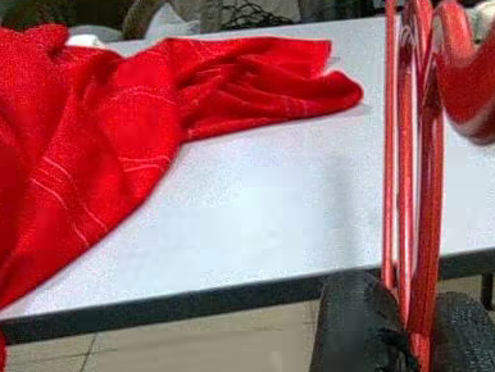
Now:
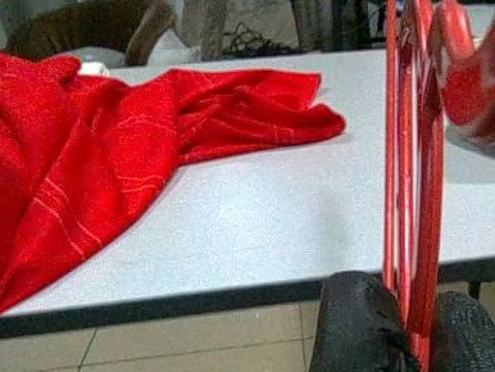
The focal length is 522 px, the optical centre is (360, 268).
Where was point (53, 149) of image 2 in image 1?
[42, 125]
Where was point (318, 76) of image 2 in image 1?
[328, 43]
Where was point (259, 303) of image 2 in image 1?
[281, 296]
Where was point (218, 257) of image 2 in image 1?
[232, 244]
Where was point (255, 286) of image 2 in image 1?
[277, 278]
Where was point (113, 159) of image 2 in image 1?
[110, 136]
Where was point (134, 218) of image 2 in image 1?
[139, 201]
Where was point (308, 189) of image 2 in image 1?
[328, 165]
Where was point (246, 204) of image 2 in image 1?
[260, 184]
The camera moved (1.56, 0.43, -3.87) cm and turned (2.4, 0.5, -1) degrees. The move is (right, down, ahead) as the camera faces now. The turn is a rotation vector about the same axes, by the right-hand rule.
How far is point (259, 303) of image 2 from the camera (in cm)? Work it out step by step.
Same point in image 1: (281, 296)
Lens distortion: small
Corrected for the turn = (281, 296) rotated by (-2.4, -0.5, 1) degrees = (275, 317)
Parallax in x = 275 - 259 = 16 px
Pixels from centre = 275 - 360 = -85 px
Depth = (focal length * move right - pixels from centre * move ahead) / parallax = (522 * 1.56 - (-85) * (-3.87)) / 16 = (814.32 - 328.95) / 16 = 485.37 / 16 = 30.3 cm
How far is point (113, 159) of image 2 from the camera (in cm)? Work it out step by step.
Same point in image 1: (110, 136)
Lens distortion: small
Corrected for the turn = (110, 136) rotated by (-2.4, -0.5, 1) degrees = (109, 154)
Parallax in y = 154 - 159 = -5 px, too small to triangulate
Depth ≈ 40.9 cm
